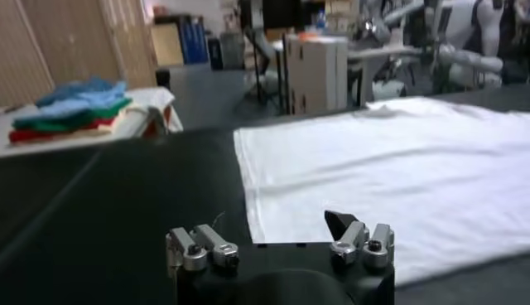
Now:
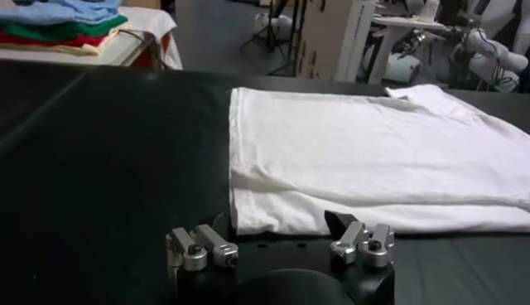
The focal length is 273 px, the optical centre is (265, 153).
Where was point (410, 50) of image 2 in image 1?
[391, 76]
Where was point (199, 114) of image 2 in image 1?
[208, 161]
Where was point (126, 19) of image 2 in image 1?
[131, 99]
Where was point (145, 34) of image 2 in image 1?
[149, 109]
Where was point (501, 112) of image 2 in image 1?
[482, 104]
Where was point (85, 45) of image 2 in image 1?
[100, 127]
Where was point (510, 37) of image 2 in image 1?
[478, 44]
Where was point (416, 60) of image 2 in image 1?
[400, 84]
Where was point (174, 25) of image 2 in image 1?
[172, 97]
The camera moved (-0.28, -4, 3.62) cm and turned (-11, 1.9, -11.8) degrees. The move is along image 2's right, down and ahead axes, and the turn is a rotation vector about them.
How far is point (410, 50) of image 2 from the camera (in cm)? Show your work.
In image 1: (391, 76)
Lens distortion: small
Without the rotation = (391, 76) rotated by (11, -1.9, 11.8) degrees = (407, 47)
Shift in x = 407 − 410 = -3 px, too small to triangulate
Depth by eye ≈ 206.3 cm
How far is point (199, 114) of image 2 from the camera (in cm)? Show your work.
In image 1: (208, 161)
Lens distortion: small
Without the rotation = (208, 161) rotated by (11, -1.9, 11.8) degrees = (202, 95)
Shift in y = 95 − 114 = -19 px
Pixels from centre = 95 − 153 = -58 px
Depth = (focal length × move down − pixels from centre × move ahead) / shift = (273 × (-4) − (-58) × 3.62) / (-19) = (-1092 − (-209.96)) / (-19) = -882.04 / (-19) = 46.4 cm
